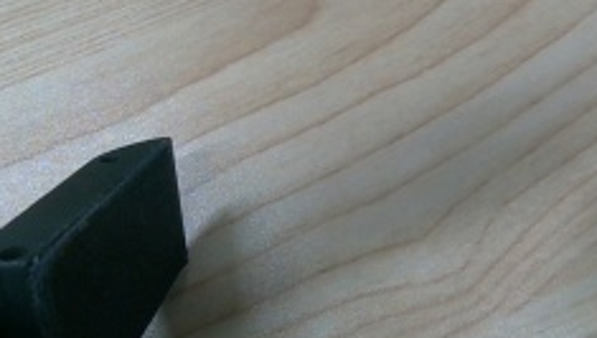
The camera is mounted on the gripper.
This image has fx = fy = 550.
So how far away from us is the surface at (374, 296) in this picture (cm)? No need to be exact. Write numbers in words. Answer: Ten centimetres
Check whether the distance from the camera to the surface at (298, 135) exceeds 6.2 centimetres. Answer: Yes
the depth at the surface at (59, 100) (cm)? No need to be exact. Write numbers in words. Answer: Twelve centimetres
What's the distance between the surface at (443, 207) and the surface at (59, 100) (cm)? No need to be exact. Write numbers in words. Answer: Eight centimetres
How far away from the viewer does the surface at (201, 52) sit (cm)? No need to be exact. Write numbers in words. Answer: Twelve centimetres
